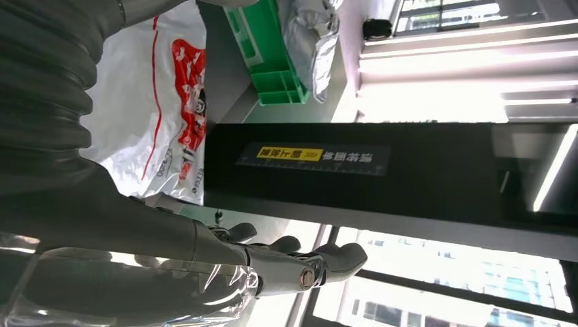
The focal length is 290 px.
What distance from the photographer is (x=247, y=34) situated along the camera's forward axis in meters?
0.562

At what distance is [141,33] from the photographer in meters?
0.292

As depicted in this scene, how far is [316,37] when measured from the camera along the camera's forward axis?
1.557 ft

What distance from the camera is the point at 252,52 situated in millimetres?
585

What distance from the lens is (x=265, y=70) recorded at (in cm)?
59.8

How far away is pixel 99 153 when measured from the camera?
0.850ft

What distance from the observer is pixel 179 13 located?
32.2 cm

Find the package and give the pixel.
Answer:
(149, 102)
